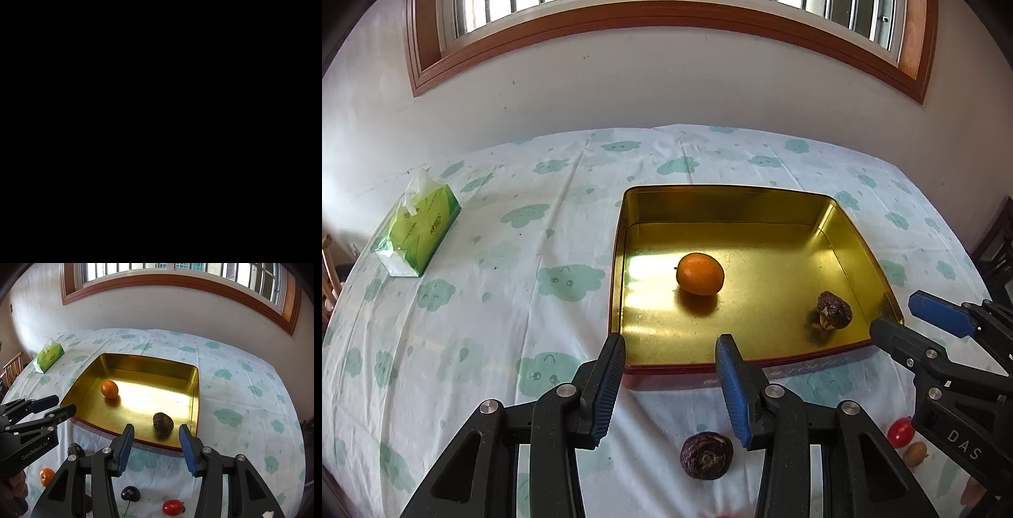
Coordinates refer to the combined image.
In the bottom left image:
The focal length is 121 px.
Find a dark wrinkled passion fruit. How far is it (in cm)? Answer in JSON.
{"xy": [163, 423], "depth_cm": 18.4}
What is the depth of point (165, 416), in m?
0.194
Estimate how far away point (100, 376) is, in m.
0.286
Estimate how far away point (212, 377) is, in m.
0.296
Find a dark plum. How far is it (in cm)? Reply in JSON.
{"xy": [130, 493], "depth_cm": 12.1}
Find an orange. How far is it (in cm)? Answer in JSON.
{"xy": [109, 389], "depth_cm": 22.2}
